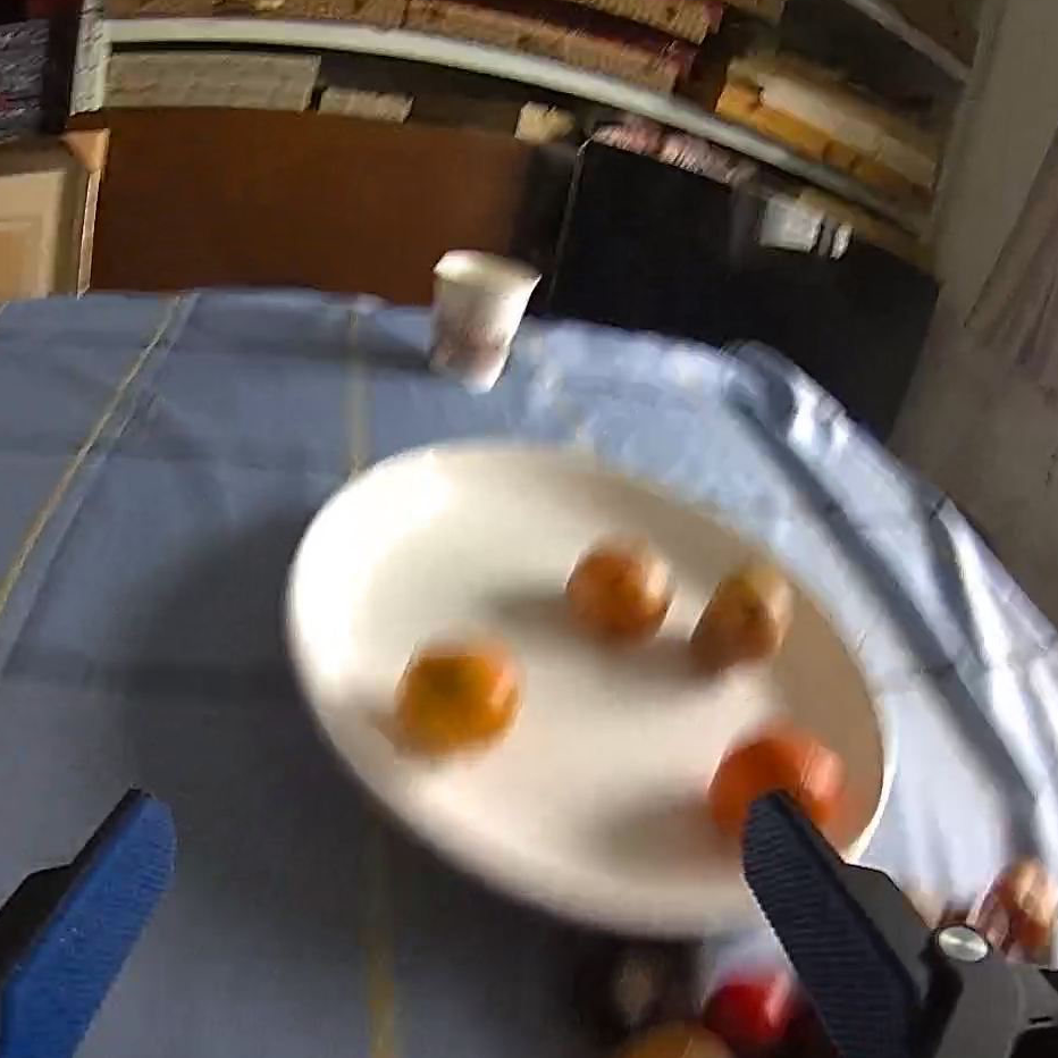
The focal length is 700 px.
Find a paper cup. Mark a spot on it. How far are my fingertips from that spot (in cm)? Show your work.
Where the fingertips would meet: at (455, 787), depth ≈ 13.1 cm
Paper cup: at (481, 293), depth ≈ 45.2 cm
Ahead = object depth - fingertip depth = 45.2 - 13.1 = 32.1 cm
Right of the fingertips ≈ 1.7 cm
Down from the fingertips ≈ -25.1 cm
Distance = √(ahead² + right² + down²) = √(32.1² + 1.7² + (-25.1)²) = 40.8 cm
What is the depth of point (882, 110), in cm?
107.3
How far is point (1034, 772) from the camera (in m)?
0.302
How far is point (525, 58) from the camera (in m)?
0.994
